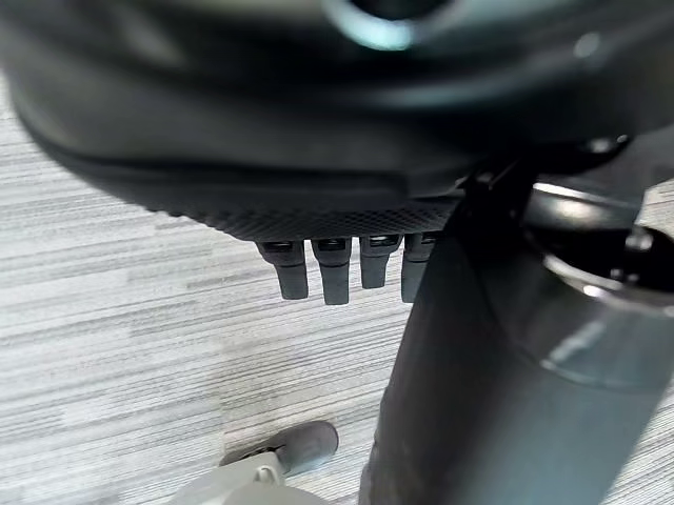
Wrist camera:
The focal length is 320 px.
**How far off is point <435, 447> from whoever took this picture? [centimeters]**
It's about 6.1cm away.

**Range to point <142, 27>? [centimeters]**
It's about 4.1cm away.

**What's the distance from my viewpoint to point <91, 382>? [centimeters]**
Point <91, 382> sits about 50.5cm away.

